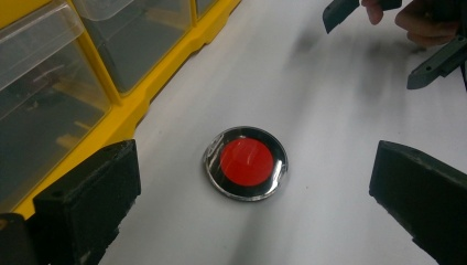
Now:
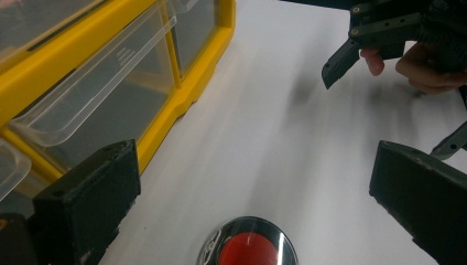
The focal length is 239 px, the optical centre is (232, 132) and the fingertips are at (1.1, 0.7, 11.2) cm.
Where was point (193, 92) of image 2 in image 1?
[207, 31]
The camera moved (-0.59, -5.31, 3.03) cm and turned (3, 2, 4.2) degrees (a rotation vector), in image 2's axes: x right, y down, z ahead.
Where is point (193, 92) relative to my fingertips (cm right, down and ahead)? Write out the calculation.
Match in image 1: (207, 31)
Lens distortion: small
Corrected for the turn = (207, 31) rotated by (-3, -2, -4.2) degrees = (192, 47)
Disparity in y = 47 - 92 = -45 px
Pixels from centre = 47 - 132 = -85 px
Depth = (focal length * move down - pixels from centre * move ahead) / disparity = (239 * (-5.31) - (-85) * 3.03) / (-45) = (-1269.09 - (-257.55)) / (-45) = -1011.54 / (-45) = 22.5 cm
Right of the camera = (x - centre x) * depth / focal length = (193 - 232) * 22.5 / 239 = -3.7 cm
Down from the camera = (y - centre y) * depth / focal length = (92 - 132) * 22.5 / 239 = -3.8 cm
Offset = (right, down, depth) - fingertips = (-3.7, -3.8, 22.5) - (1.1, 0.7, 11.2) = (-4.8, -4.5, 11.3) cm
Would the fingertips close on that exact spot? no
